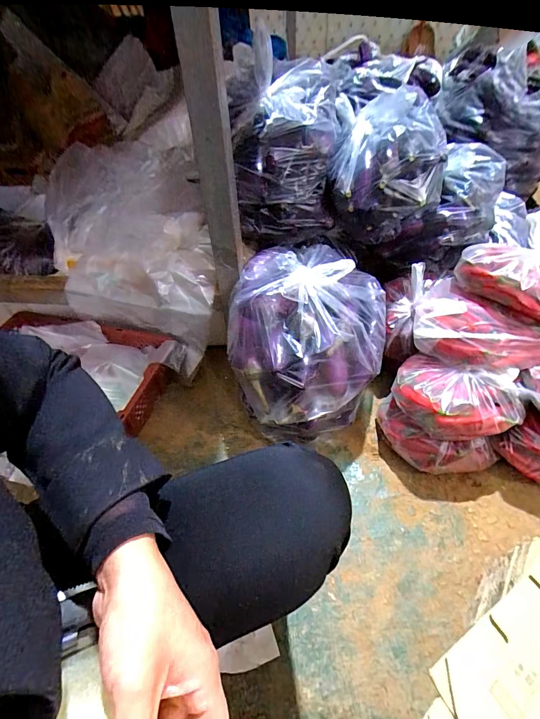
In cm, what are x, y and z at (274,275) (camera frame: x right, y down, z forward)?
(0.9, -15.8, 64.2)

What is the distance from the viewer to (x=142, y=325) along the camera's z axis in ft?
2.714

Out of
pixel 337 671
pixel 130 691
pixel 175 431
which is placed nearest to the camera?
pixel 130 691

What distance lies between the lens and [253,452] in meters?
0.347

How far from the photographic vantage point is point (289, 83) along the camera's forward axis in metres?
0.689

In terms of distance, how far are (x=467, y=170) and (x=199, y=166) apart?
0.590 meters

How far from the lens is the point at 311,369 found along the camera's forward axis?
1.919 ft

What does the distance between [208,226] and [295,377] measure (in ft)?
1.370

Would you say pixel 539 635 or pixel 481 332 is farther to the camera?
pixel 481 332

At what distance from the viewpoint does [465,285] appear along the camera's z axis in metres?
0.679

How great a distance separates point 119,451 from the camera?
26.1 centimetres

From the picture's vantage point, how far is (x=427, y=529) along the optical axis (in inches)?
25.27

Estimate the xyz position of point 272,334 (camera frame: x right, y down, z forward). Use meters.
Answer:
(0.005, -0.044, 0.598)

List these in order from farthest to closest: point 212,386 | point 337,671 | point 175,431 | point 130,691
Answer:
point 212,386
point 175,431
point 337,671
point 130,691

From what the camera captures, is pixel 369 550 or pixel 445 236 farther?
pixel 445 236

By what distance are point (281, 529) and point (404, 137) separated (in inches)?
28.42

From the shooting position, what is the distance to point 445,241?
2.461 feet

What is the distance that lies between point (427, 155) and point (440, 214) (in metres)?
0.128

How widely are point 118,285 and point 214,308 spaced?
0.218m

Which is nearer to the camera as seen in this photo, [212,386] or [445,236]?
[445,236]

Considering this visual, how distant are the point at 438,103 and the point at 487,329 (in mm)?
855

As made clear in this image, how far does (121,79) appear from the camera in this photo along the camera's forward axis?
951mm

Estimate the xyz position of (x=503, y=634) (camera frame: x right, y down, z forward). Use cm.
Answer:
(21.7, 25.7, 31.9)
